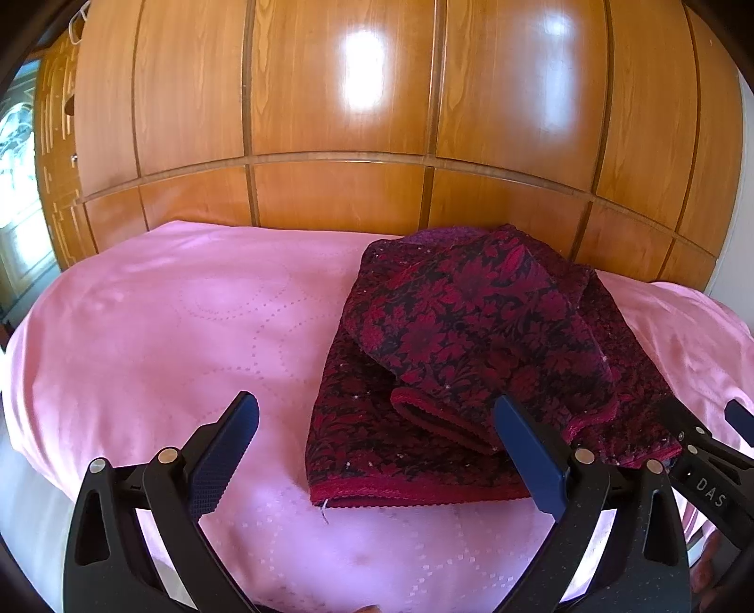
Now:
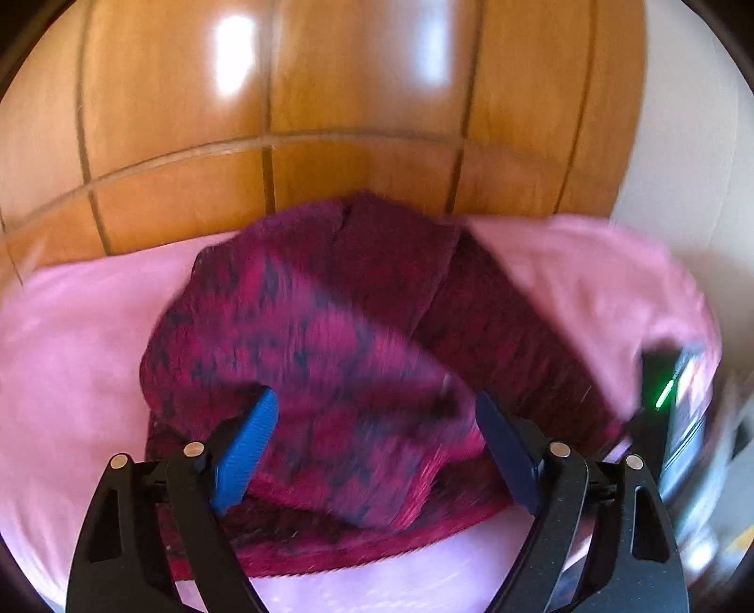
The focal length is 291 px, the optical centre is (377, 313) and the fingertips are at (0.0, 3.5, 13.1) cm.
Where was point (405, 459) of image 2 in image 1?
[561, 414]
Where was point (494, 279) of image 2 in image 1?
[611, 317]
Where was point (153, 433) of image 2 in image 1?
[338, 371]
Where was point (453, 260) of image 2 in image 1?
[583, 295]
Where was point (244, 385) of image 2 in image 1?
[476, 334]
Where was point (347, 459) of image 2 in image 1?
[529, 402]
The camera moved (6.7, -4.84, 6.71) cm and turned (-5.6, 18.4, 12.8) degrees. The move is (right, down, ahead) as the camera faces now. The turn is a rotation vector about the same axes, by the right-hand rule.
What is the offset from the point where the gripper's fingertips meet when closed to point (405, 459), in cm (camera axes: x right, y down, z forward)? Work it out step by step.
In image 1: (561, 414)
Lens distortion: large, but it has little effect on this depth
Corrected for the turn = (561, 414) rotated by (5.6, -18.4, -12.8) degrees = (459, 345)
Disparity in y = 345 − 459 = -114 px
Pixels from centre = 345 − 313 = 32 px
Depth = (focal length × move down − pixels from centre × move ahead) / disparity = (291 × (-4.84) − 32 × 6.71) / (-114) = (-1408.44 − 214.72) / (-114) = -1623.16 / (-114) = 14.2 cm
Right of the camera ≈ 1.5 cm
Down from the camera ≈ 7.9 cm
From the fingertips = (right, down, depth) − fingertips = (1.5, 7.9, 14.2) − (0.0, 3.5, 13.1) = (1.5, 4.4, 1.1) cm
Between the fingers? no
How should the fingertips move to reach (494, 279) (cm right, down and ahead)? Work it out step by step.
In image 1: (611, 317)
Lens distortion: too large to triangulate
Estimated depth ≈ 31.4 cm
Right of the camera ≈ 13.4 cm
Down from the camera ≈ -3.8 cm
From the fingertips = (right, down, depth) − fingertips = (13.4, -3.8, 31.4) − (0.0, 3.5, 13.1) = (13.4, -7.3, 18.3) cm
Between the fingers? no
